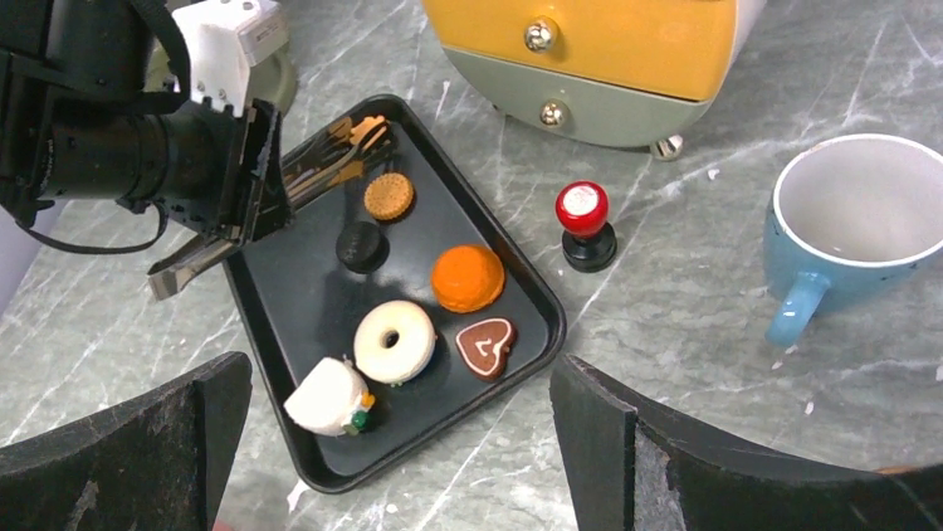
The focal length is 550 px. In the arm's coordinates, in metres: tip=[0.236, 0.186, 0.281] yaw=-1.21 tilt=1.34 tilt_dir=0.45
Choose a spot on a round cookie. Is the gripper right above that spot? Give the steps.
Round cookie: pixel (396, 332)
Spot straight below the gripper: (548, 489)
Gap right in the picture: about -0.107 m
Gap up in the picture: about 0.123 m
Picture right, in the arm's axes = (cos(yaw), sin(yaw)) = (cos(-1.21), sin(-1.21)) = (0.353, -0.936)
Picture up, in the arm's axes = (-sin(yaw), cos(yaw)) = (0.936, 0.353)
Move = gap right * picture right + gap up * picture up = -0.107 * (0.353, -0.936) + 0.123 * (0.936, 0.353) = (0.077, 0.144) m
New position = tip + move = (0.236, 0.186) + (0.077, 0.144) = (0.313, 0.330) m
Distance to move = sqrt(0.077^2 + 0.144^2) = 0.163 m
Lined up (within 0.02 m)? 0.163 >= 0.02, so no
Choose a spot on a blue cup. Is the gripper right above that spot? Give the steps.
Blue cup: pixel (851, 238)
Spot straight below the gripper: (548, 489)
Gap right in the picture: about 0.210 m
Gap up in the picture: about 0.139 m
Picture right, in the arm's axes = (cos(yaw), sin(yaw)) = (cos(-1.21), sin(-1.21)) = (0.353, -0.936)
Picture up, in the arm's axes = (-sin(yaw), cos(yaw)) = (0.936, 0.353)
Move = gap right * picture right + gap up * picture up = 0.210 * (0.353, -0.936) + 0.139 * (0.936, 0.353) = (0.204, -0.147) m
New position = tip + move = (0.236, 0.186) + (0.204, -0.147) = (0.440, 0.039) m
Distance to move = sqrt(0.204^2 + (-0.147)^2) = 0.251 m
Lined up (within 0.02 m)? 0.251 >= 0.02, so no
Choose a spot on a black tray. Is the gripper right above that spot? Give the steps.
Black tray: pixel (304, 301)
Spot straight below the gripper: (548, 489)
Gap right in the picture: about -0.210 m
Gap up in the picture: about 0.177 m
Picture right, in the arm's axes = (cos(yaw), sin(yaw)) = (cos(-1.21), sin(-1.21)) = (0.353, -0.936)
Picture up, in the arm's axes = (-sin(yaw), cos(yaw)) = (0.936, 0.353)
Move = gap right * picture right + gap up * picture up = -0.210 * (0.353, -0.936) + 0.177 * (0.936, 0.353) = (0.092, 0.259) m
New position = tip + move = (0.236, 0.186) + (0.092, 0.259) = (0.328, 0.445) m
Distance to move = sqrt(0.092^2 + 0.259^2) = 0.275 m
Lined up (within 0.02 m)? 0.275 >= 0.02, so no
